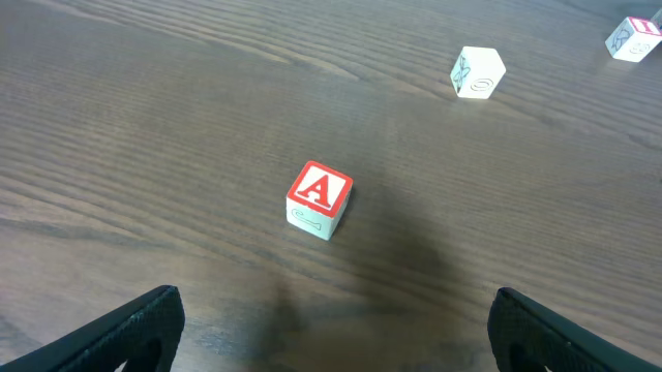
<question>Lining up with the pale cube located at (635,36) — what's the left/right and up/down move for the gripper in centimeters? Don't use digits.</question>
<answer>right: thirty centimetres, up: six centimetres</answer>
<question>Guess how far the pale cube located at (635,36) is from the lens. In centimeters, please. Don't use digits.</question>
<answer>thirty-three centimetres</answer>
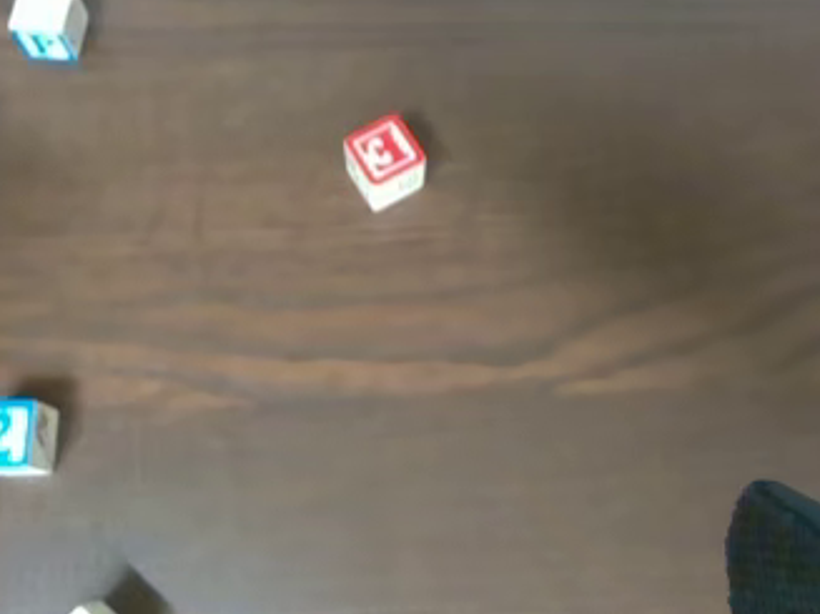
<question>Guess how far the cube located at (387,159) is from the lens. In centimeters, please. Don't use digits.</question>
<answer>thirty-nine centimetres</answer>
